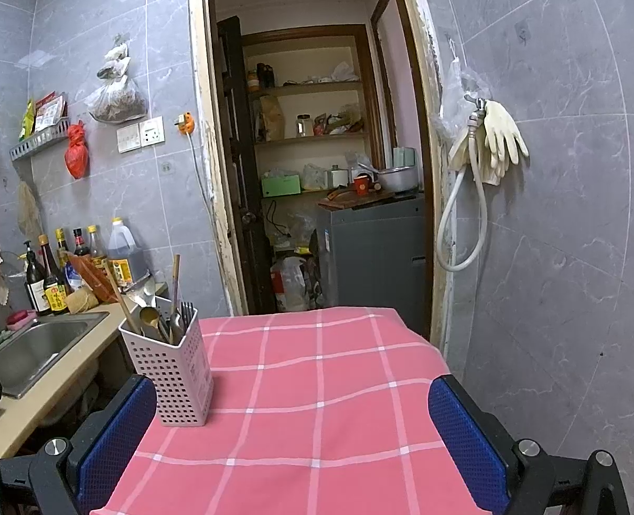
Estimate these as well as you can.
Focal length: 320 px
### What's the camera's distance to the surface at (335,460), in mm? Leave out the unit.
309

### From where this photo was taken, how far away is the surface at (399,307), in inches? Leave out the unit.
57.7

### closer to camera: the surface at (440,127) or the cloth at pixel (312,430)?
cloth at pixel (312,430)

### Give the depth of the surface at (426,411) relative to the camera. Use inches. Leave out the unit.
13.7

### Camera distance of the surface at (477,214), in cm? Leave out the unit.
93.8

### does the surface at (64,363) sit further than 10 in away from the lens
Yes

